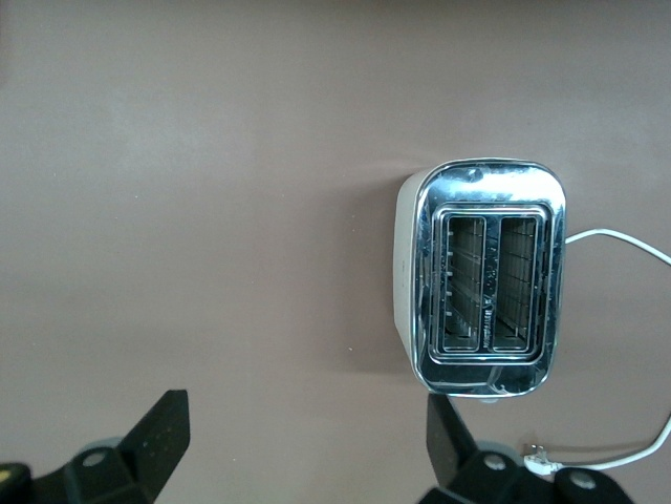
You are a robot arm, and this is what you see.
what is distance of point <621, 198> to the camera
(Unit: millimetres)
578 millimetres
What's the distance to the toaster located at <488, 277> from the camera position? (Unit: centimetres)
41.3 centimetres
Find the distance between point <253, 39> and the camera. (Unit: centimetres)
55.3 centimetres
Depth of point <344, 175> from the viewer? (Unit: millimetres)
577 millimetres
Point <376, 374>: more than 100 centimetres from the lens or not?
no
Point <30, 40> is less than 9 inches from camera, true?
no
